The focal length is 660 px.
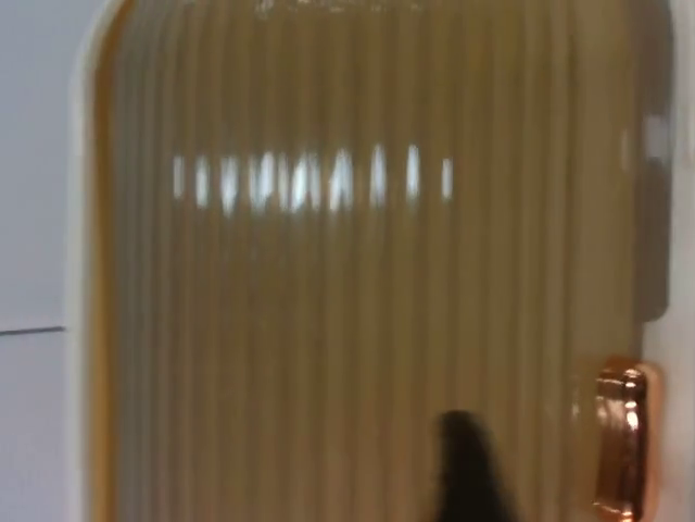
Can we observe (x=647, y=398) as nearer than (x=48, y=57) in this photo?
Yes

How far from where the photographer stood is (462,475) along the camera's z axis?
93 mm

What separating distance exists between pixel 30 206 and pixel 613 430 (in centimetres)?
41.5

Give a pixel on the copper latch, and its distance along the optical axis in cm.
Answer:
(621,440), 17.6 cm

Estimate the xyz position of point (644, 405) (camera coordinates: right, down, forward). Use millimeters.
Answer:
(75, 34, 173)

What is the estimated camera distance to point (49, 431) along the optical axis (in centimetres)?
47.1

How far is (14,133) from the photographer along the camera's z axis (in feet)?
1.493

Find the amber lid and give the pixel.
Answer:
(357, 273)

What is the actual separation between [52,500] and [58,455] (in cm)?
3.2

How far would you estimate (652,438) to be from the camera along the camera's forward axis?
173 mm

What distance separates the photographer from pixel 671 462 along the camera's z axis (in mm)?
179

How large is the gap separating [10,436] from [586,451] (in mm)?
411

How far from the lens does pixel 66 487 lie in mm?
479

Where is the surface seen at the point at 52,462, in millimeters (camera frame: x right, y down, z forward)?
(-211, 133, 473)

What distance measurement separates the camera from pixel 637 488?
17.4cm

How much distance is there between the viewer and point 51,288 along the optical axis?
0.470 meters

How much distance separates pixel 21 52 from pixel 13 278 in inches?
6.04

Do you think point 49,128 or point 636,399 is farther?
point 49,128
